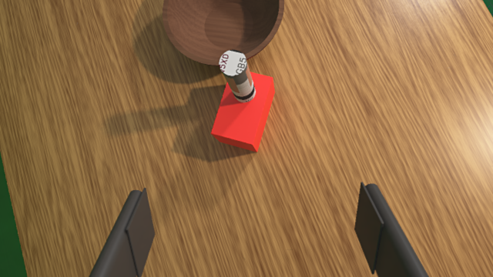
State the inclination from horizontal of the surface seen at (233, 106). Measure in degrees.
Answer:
0°
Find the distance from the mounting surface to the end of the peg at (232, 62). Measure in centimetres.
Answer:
7.0 cm
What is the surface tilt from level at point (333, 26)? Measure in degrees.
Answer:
0°
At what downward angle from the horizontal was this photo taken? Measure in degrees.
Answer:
77°
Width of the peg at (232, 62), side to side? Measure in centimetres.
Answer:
2.0 cm
